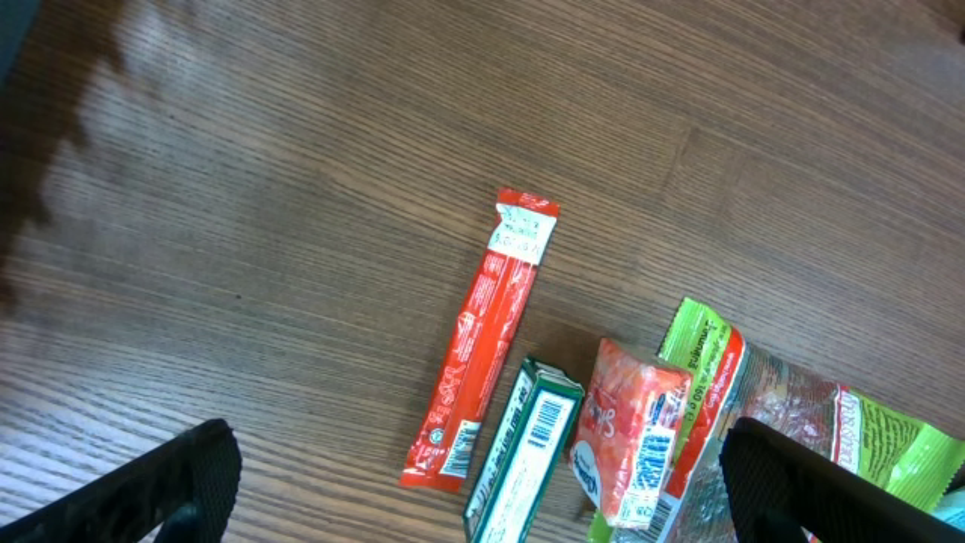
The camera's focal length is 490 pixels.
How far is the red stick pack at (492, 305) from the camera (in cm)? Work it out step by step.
True size: about 15.4 cm
Edges: (430, 486), (531, 194)
Size in the image = sqrt((531 - 430)^2 + (486 - 194)^2) = 309 px
Distance = focal length * true size / size in the image = 490 * 15.4 / 309 = 24.4 cm
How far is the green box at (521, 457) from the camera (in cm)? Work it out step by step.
True size: about 3.1 cm
Edges: (492, 446), (553, 470)
Size in the image = sqrt((553 - 492)^2 + (470 - 446)^2) = 66 px
Distance = focal length * true size / size in the image = 490 * 3.1 / 66 = 23.0 cm
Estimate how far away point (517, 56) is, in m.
0.235
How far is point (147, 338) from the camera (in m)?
0.220
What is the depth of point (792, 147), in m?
0.268
